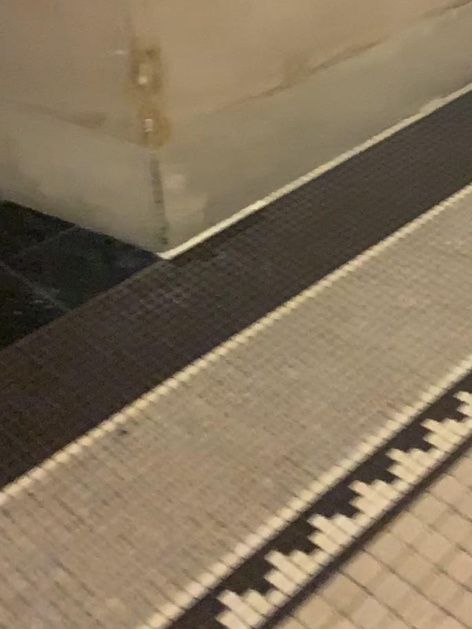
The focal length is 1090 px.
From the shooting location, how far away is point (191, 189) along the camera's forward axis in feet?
6.42

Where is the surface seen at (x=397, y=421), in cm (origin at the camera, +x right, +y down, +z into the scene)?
(23, 15, 160)

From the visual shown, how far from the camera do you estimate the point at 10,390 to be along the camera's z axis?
1.69 m

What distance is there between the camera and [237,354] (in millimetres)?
1736

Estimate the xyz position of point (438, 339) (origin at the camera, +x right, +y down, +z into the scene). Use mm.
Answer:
(321, 39, 1732)

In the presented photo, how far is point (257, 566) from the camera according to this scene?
4.67 ft

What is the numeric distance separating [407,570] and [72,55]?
0.99m

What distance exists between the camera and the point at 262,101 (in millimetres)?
1983

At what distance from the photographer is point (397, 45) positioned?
7.22 ft

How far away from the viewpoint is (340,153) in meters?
2.21

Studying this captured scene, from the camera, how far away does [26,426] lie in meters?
1.63

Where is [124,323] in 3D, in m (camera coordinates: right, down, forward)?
(-0.18, 0.01, 1.81)

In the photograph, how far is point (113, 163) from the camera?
190 cm
